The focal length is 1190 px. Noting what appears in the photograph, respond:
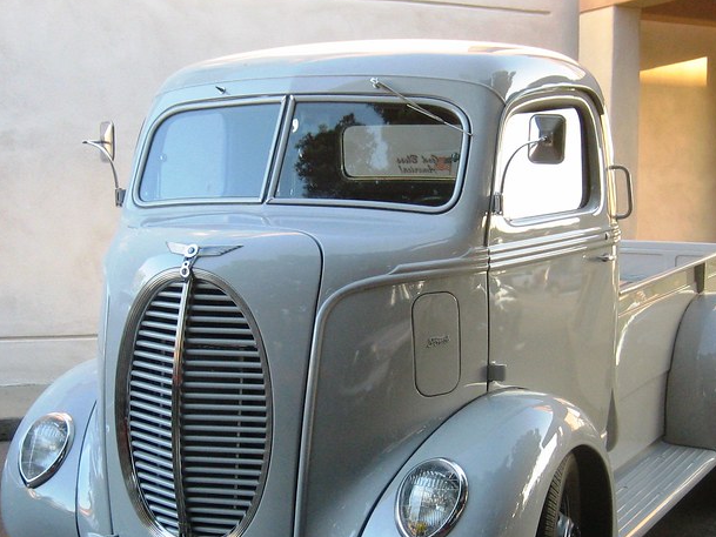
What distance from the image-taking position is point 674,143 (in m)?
12.5

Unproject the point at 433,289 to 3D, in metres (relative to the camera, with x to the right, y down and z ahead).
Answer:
(0.25, 0.07, 3.97)

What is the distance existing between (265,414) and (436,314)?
26.9 inches

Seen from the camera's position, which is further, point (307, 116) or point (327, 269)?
point (307, 116)

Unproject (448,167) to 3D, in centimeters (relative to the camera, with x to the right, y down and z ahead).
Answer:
(33, -36, 429)

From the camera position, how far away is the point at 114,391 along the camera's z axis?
4001mm

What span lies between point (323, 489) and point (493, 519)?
0.55m

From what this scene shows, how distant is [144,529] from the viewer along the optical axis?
391 cm

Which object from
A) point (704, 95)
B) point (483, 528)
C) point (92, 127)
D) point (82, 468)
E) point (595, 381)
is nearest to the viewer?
point (483, 528)

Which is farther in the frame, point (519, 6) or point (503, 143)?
point (519, 6)

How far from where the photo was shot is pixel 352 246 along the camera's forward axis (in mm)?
3846

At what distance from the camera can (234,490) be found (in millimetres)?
3788

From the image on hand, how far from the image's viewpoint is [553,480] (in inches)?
153

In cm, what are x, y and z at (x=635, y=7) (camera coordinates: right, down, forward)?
(257, -241, 1108)

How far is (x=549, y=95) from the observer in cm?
475

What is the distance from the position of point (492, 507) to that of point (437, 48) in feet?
6.19

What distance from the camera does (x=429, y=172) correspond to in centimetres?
430

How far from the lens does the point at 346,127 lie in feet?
14.5

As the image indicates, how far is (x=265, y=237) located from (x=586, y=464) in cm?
145

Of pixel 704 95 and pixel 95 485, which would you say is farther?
pixel 704 95

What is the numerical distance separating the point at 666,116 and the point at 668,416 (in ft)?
23.0

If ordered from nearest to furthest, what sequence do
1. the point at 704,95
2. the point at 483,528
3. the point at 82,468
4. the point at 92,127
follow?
the point at 483,528 → the point at 82,468 → the point at 92,127 → the point at 704,95

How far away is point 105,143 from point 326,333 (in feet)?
6.44
